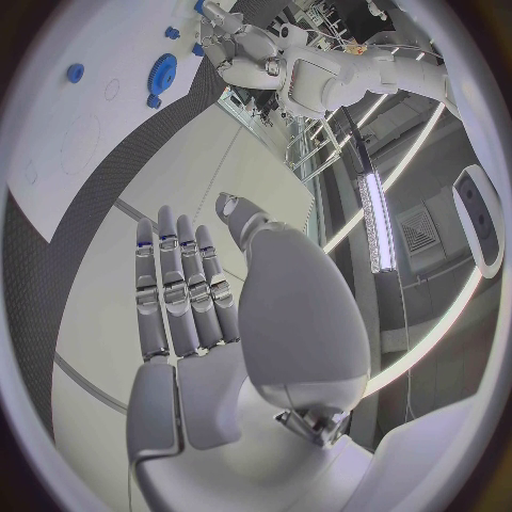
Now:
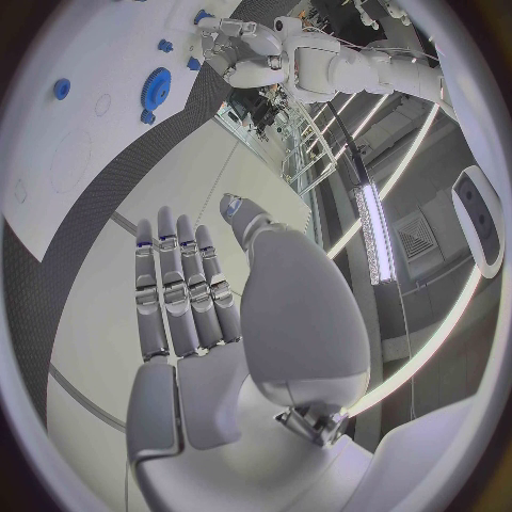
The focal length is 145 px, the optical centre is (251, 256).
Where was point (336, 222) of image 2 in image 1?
[339, 210]
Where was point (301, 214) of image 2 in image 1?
[304, 202]
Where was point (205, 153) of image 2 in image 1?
[208, 137]
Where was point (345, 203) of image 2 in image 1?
[348, 191]
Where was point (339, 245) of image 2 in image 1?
[342, 234]
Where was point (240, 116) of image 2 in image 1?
[243, 101]
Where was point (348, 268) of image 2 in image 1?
[349, 257]
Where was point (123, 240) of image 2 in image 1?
[126, 227]
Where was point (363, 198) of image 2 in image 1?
[366, 188]
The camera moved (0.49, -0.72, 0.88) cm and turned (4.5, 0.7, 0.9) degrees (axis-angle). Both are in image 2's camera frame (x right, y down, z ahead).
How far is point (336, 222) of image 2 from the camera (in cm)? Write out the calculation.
In image 1: (339, 210)
Lens distortion: too large to triangulate
Estimated depth ≈ 250.6 cm
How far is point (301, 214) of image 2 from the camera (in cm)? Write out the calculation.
In image 1: (304, 202)
Lens distortion: too large to triangulate
Estimated depth ≈ 164.3 cm
